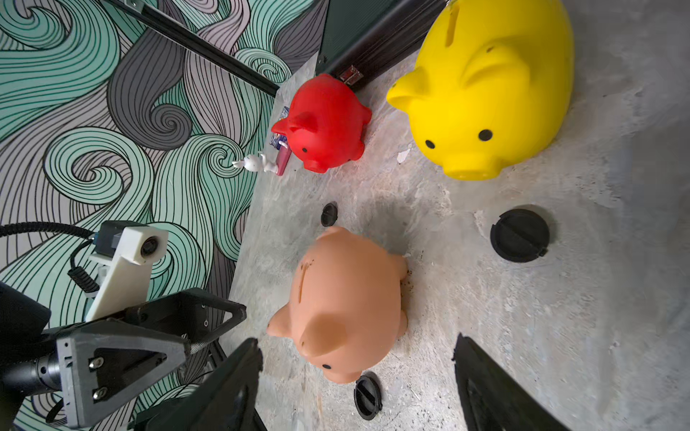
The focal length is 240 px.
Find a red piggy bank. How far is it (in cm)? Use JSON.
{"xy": [327, 119], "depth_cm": 30.5}
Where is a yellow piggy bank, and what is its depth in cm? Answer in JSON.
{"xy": [482, 96], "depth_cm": 13.3}
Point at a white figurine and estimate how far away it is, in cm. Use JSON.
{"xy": [252, 163], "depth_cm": 52.9}
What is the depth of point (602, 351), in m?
0.141
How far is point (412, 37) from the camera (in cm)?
29.6
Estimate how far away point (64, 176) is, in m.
0.526
